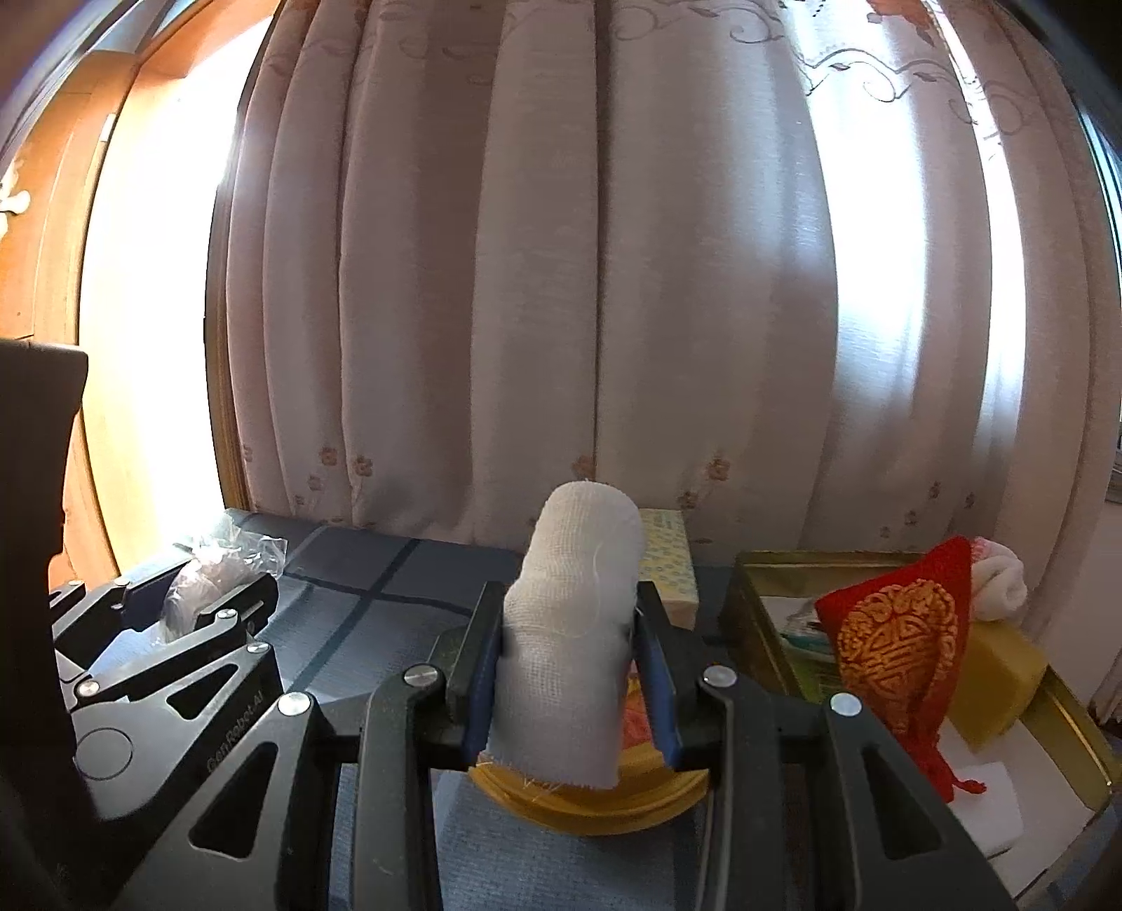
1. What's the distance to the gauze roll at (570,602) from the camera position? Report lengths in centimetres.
9.7 centimetres from the camera.
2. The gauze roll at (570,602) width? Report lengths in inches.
The gauze roll at (570,602): about 1.2 inches.
